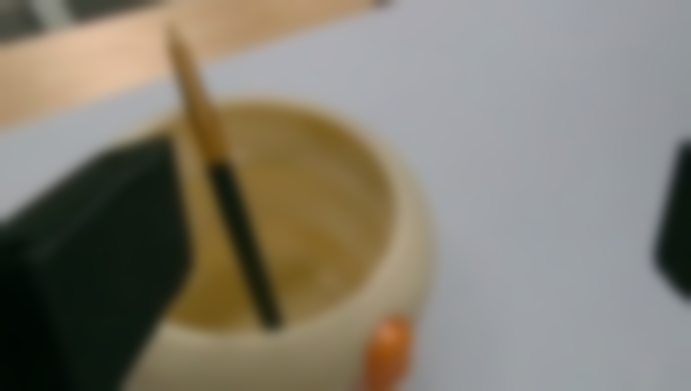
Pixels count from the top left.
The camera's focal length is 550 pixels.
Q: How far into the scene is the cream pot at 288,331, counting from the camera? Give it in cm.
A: approximately 12.4 centimeters
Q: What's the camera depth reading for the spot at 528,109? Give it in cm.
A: approximately 33.6 centimeters
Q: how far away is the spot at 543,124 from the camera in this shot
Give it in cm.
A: approximately 32.8 centimeters
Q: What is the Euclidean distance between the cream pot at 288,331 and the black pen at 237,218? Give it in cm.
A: approximately 5.4 centimeters
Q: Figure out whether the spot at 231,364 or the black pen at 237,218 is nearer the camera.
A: the spot at 231,364
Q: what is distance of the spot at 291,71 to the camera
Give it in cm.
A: approximately 34.0 centimeters
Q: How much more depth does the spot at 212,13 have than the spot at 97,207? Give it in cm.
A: approximately 33.5 centimeters
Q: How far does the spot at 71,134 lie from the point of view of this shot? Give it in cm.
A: approximately 29.2 centimeters
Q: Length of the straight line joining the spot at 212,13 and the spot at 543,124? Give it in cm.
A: approximately 24.6 centimeters
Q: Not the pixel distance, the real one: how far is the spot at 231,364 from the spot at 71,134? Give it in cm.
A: approximately 21.6 centimeters
